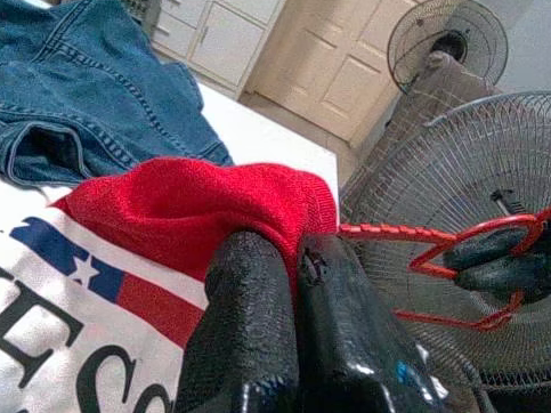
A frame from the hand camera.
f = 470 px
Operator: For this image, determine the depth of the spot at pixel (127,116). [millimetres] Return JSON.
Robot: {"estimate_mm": 406}
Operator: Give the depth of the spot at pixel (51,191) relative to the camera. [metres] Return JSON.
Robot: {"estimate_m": 0.305}
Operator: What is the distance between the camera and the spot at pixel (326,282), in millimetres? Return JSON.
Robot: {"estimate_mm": 71}
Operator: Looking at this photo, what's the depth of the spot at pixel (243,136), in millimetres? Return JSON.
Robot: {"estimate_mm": 615}
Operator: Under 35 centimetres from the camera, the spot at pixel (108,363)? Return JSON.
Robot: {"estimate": true}
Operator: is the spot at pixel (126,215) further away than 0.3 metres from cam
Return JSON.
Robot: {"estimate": false}
